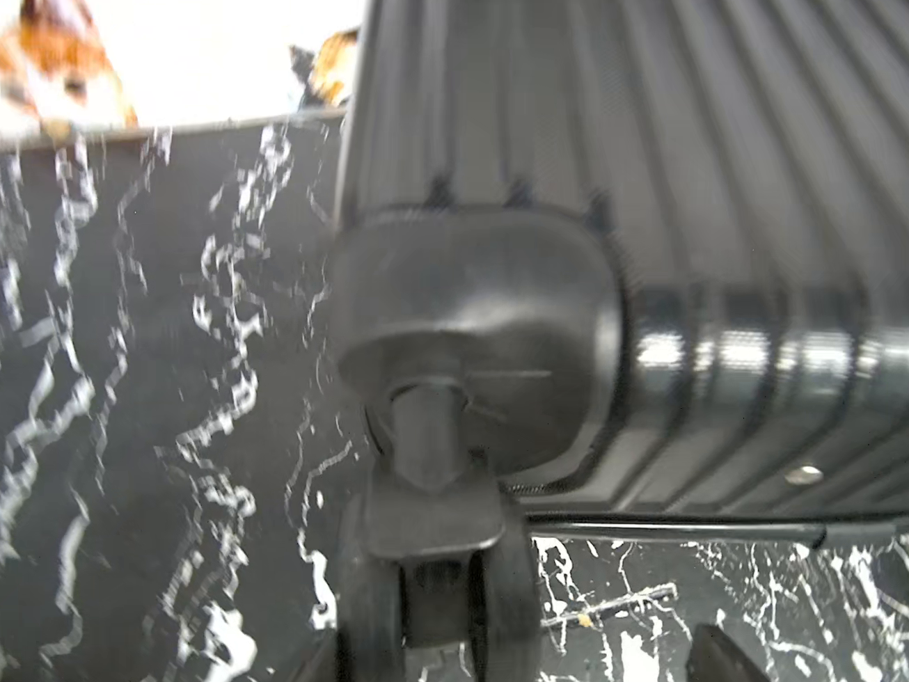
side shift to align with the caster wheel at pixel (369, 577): left by 0.029 metres
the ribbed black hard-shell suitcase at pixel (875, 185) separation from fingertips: 0.141 metres
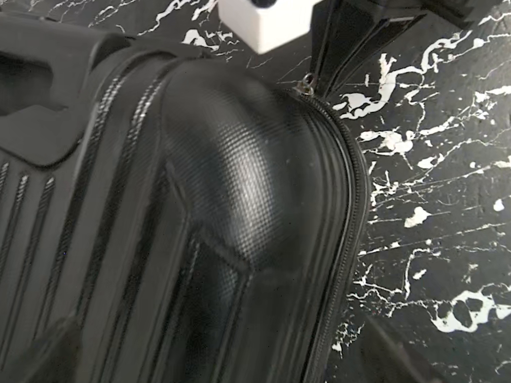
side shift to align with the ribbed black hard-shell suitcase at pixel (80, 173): left by 0.069 metres
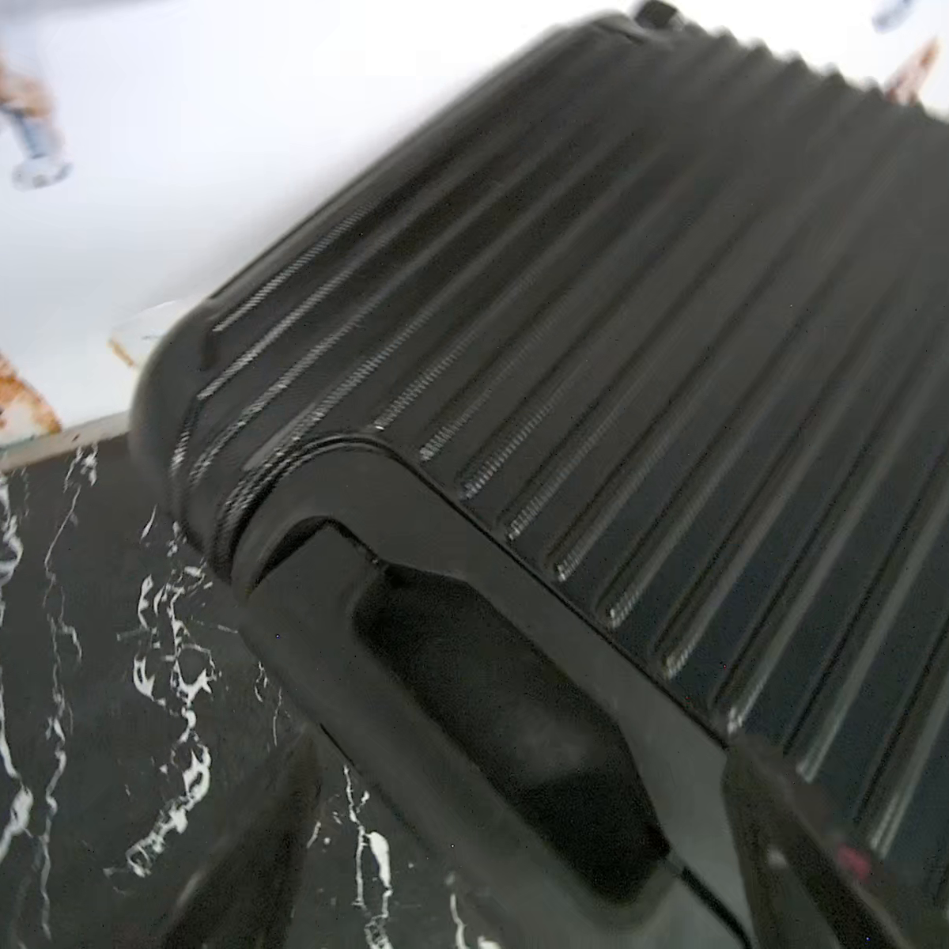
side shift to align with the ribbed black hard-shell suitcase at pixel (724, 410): right by 0.061 metres
